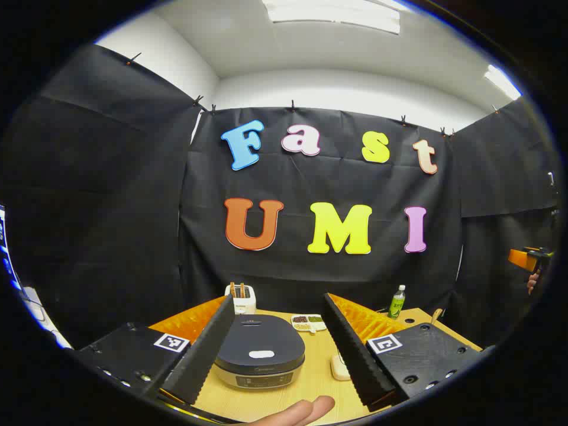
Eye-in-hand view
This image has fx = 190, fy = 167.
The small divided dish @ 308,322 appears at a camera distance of 694 millimeters.
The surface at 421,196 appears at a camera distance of 911 millimeters.
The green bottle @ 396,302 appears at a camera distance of 646 millimeters.
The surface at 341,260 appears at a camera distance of 923 millimeters.
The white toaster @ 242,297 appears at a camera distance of 659 millimeters.
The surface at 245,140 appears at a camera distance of 1018 millimeters.
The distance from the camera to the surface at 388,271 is 881 millimeters.
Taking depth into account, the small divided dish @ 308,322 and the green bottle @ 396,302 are 411 millimeters apart.
